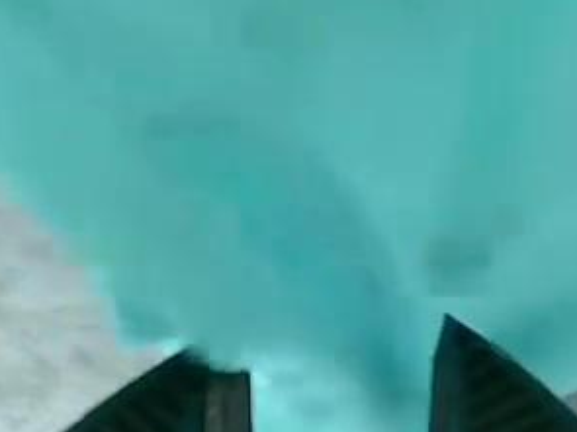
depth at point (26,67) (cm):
12.5
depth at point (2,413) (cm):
15.8
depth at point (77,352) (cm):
15.1
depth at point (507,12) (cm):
12.8
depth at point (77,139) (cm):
12.6
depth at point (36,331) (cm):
14.9
